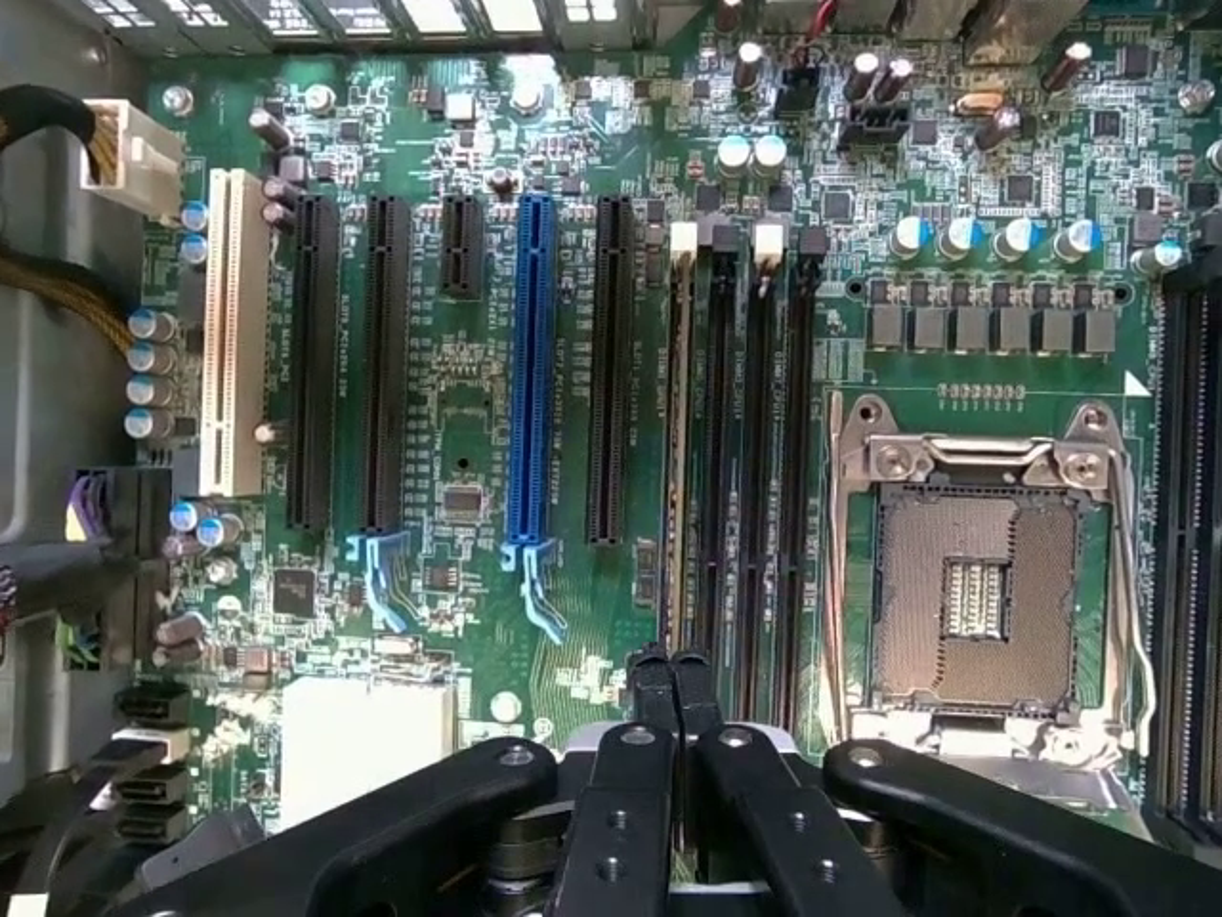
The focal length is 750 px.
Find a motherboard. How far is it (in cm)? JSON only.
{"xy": [736, 342], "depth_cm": 19.7}
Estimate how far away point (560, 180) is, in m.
0.203
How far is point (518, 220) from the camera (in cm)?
19.8
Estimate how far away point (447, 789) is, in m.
0.093
